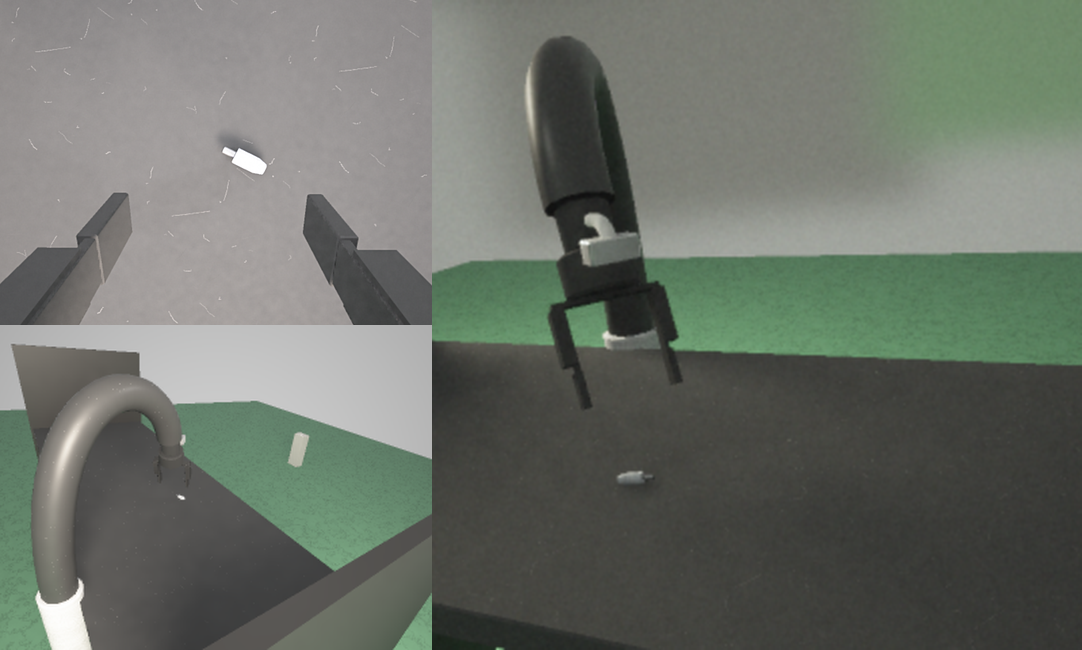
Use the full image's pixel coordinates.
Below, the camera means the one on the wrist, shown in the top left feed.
In camera coordinates, point (x=111, y=70) has a depth of 226 mm.
In camera coordinates, the plug at (x=246, y=160) has a depth of 206 mm.
In camera coordinates, point (x=311, y=55) has a depth of 221 mm.
